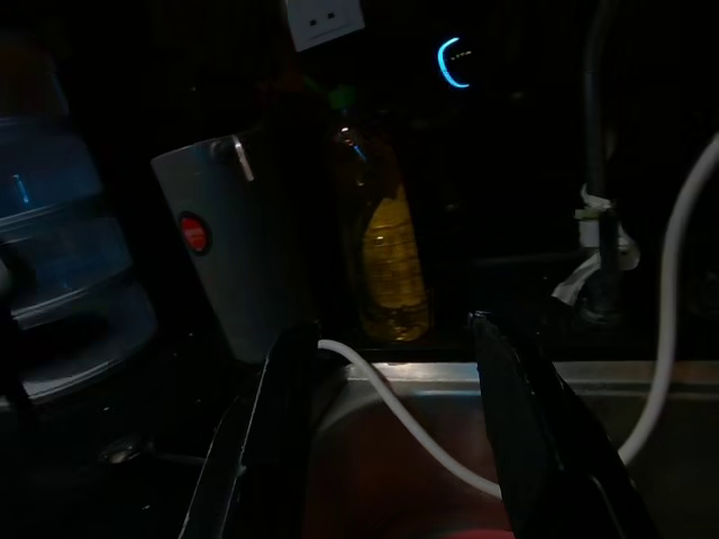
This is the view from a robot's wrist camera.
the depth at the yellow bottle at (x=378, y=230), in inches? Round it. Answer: 18 in
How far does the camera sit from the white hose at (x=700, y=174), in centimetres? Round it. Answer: 29 cm
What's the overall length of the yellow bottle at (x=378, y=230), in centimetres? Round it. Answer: 25 cm
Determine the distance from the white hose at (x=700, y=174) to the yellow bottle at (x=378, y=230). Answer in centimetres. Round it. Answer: 26 cm
